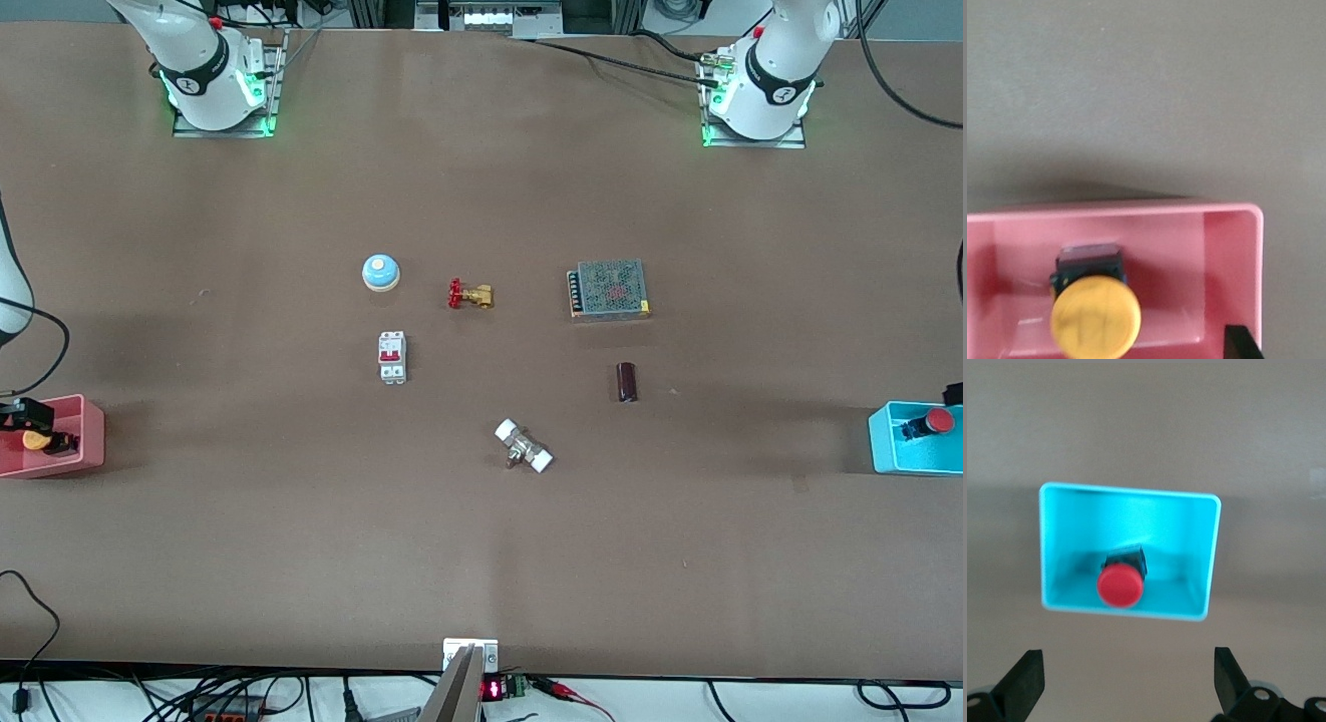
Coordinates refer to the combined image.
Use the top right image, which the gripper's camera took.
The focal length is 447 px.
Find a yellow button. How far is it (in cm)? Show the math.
Location: (1094, 319)
Opposite edges: (1051, 320), (1139, 320)
Size in pixels = 1139 - 1051 = 88 px
Physical size ≈ 3.7 cm
Depth = focal length · physical size / size in pixels = 447 · 3.7 / 88 = 18.8 cm
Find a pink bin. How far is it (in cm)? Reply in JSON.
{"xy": [1233, 275], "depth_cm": 23.8}
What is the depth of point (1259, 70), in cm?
27.2
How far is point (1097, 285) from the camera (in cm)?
18.9
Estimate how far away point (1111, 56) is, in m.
0.261
